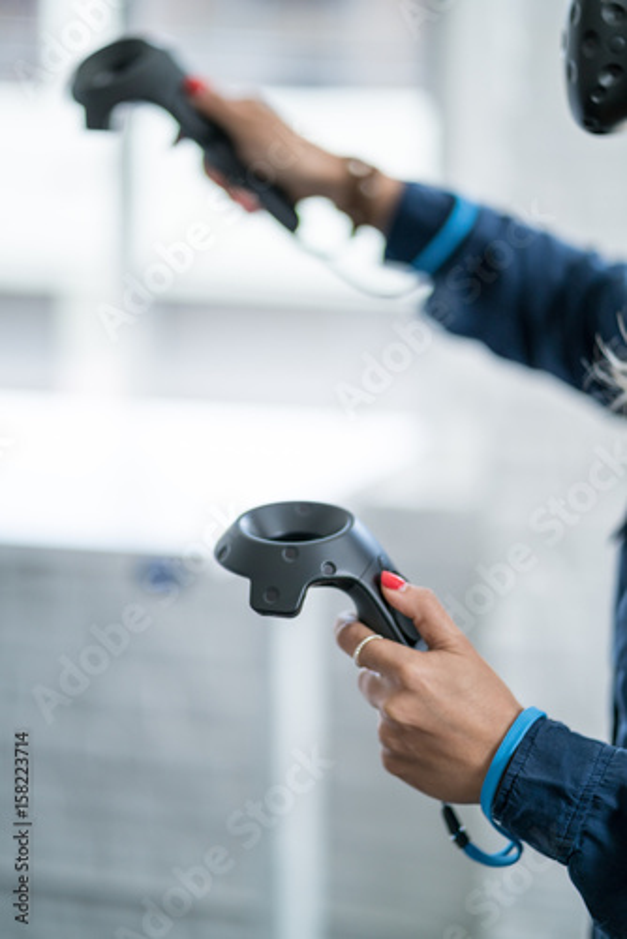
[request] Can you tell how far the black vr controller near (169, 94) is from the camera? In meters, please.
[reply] roughly 1.22m
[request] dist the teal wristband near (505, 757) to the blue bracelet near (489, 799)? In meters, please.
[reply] roughly 0.03m
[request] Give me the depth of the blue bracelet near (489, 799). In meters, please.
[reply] roughly 0.96m
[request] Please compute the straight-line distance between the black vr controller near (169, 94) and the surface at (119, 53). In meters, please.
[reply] roughly 0.05m
